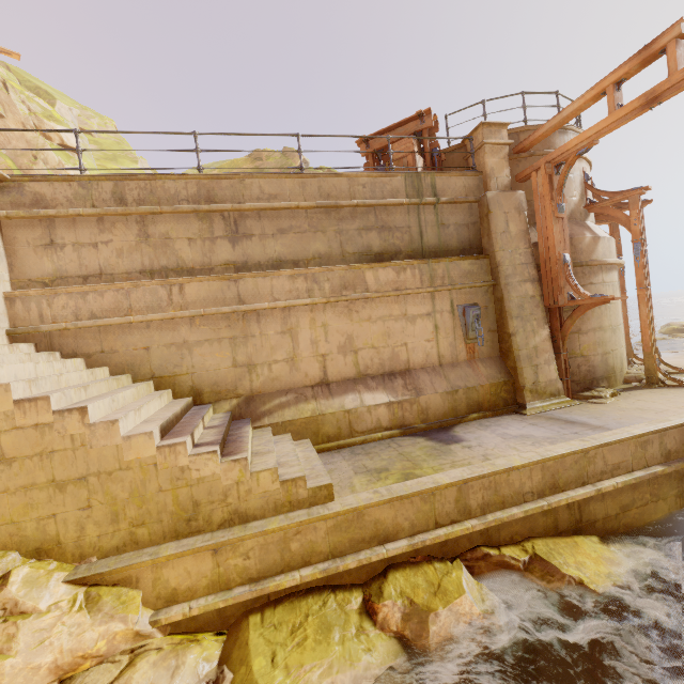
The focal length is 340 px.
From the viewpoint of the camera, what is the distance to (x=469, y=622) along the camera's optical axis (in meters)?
4.36

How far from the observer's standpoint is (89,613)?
3.72 meters

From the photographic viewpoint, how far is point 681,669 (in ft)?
14.3

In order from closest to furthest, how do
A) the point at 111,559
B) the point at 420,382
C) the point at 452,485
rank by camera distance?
the point at 111,559, the point at 452,485, the point at 420,382

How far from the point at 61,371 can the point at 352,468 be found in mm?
5031

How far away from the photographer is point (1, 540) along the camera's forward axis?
12.6 ft

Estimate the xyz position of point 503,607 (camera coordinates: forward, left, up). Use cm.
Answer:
(491, -233, -382)

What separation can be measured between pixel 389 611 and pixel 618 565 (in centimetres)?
364

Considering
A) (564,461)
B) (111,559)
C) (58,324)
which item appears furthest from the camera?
(58,324)

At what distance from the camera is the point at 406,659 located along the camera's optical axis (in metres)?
4.10

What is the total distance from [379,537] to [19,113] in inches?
979

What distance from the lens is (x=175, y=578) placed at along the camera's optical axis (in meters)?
4.12

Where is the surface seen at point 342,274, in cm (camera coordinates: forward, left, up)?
(753, -1, 149)

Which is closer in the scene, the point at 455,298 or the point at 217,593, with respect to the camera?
the point at 217,593

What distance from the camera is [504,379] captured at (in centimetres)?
807

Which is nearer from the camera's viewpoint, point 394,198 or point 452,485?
point 452,485

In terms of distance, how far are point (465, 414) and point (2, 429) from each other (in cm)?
775

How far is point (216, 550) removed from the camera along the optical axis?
4234 mm

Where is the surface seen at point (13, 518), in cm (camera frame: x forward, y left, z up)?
(387, 372, -200)

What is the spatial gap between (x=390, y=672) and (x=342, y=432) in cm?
373

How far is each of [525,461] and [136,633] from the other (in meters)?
5.54

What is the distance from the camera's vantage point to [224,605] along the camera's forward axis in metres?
4.14

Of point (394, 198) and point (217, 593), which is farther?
point (394, 198)
